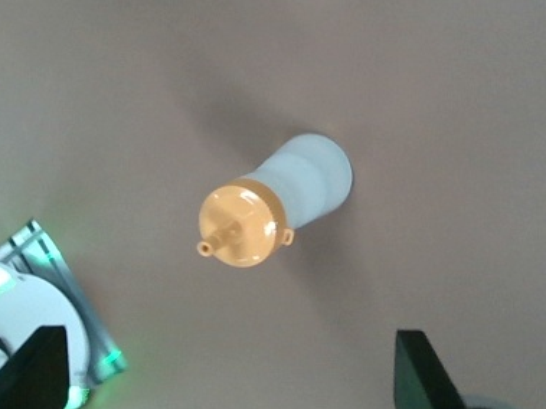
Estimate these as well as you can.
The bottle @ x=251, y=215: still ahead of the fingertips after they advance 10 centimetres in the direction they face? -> yes
